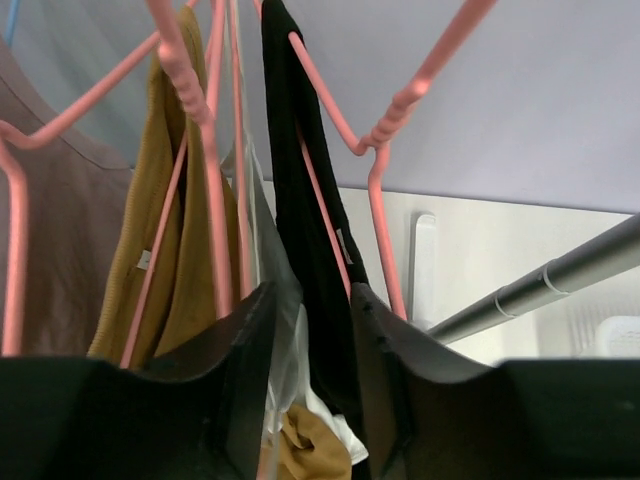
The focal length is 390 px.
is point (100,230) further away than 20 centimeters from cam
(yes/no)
Yes

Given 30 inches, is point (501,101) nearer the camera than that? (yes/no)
Yes

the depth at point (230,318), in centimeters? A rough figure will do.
Estimated at 11 centimeters.

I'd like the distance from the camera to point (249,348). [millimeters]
Roughly 92 millimeters from the viewpoint.

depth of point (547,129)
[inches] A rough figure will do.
That's 18 inches.

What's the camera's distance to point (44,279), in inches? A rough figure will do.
About 11 inches from the camera.

